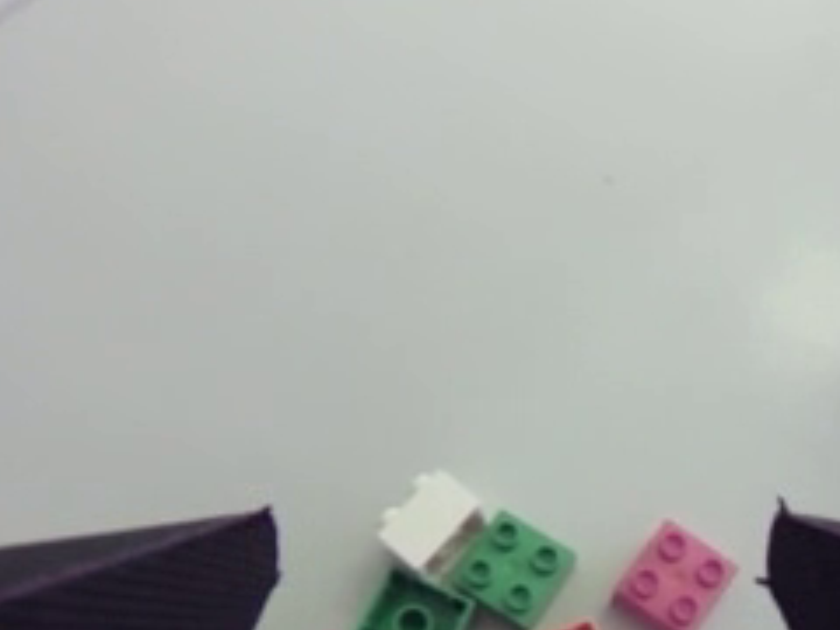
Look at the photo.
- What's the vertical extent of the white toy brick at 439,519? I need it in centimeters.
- Approximately 3.1 centimetres
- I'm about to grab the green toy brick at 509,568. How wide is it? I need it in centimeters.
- Approximately 3.3 centimetres
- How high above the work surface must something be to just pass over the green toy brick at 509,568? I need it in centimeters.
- Approximately 2.3 centimetres
